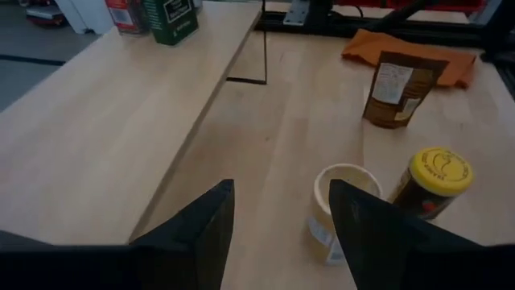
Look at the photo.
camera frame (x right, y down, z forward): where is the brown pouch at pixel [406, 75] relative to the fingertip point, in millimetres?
188, -116, 237

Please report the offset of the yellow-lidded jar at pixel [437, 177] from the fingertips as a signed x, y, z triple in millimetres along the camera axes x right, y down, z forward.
147, 8, 119

